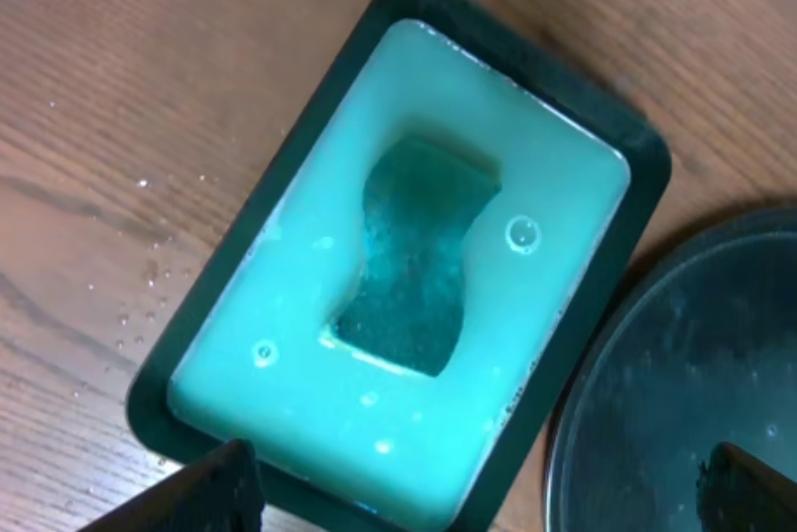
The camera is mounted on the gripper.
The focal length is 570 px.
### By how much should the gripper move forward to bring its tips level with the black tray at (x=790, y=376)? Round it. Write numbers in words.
twenty-four centimetres

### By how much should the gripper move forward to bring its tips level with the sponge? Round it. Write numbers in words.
twenty-two centimetres

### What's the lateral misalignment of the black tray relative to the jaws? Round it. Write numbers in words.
twenty-one centimetres to the right

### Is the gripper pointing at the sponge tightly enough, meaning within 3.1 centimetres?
no

